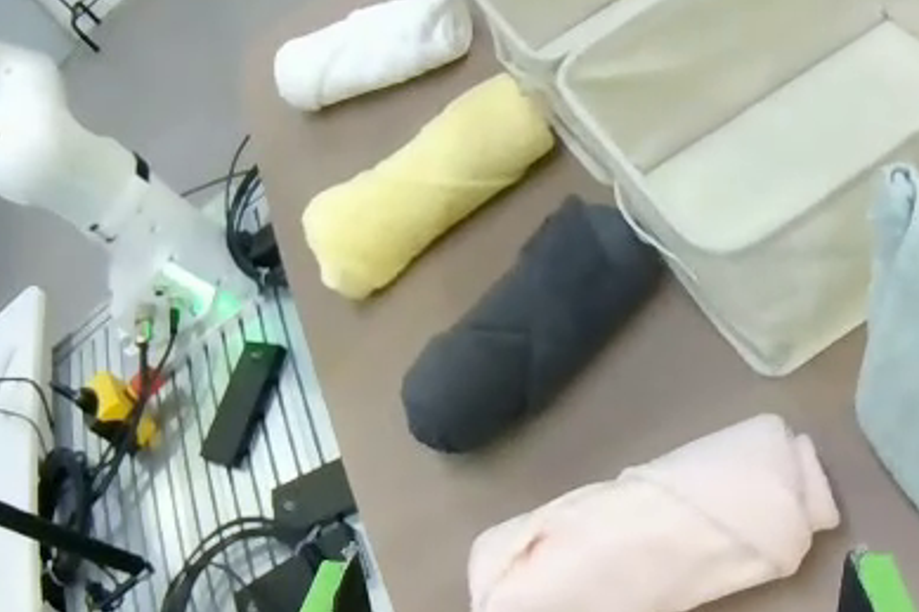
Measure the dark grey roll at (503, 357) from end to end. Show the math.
True size ≈ 20.0 cm
Edges: (422, 443), (627, 228)
Size in pixels = √((627 - 422)² + (443 - 228)²) = 297 px
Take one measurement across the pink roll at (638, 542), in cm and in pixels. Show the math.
True size ≈ 21.0 cm
Edges: (473, 601), (825, 477)
Size in pixels = √((825 - 473)² + (601 - 477)²) = 373 px
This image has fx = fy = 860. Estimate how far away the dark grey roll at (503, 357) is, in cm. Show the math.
Distance from the camera = focal length × true size / size in pixels = 860 × 20.0 / 297 = 57.9 cm
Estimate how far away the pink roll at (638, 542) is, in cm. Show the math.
Distance from the camera = focal length × true size / size in pixels = 860 × 21.0 / 373 = 48.4 cm
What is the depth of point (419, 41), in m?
0.802
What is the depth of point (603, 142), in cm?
51.6
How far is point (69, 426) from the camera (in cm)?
104.2
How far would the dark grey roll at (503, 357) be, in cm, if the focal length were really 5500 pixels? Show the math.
Distance from the camera = focal length × true size / size in pixels = 5500 × 20.0 / 297 = 370.4 cm
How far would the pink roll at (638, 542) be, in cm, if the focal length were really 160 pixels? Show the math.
Distance from the camera = focal length × true size / size in pixels = 160 × 21.0 / 373 = 9.0 cm
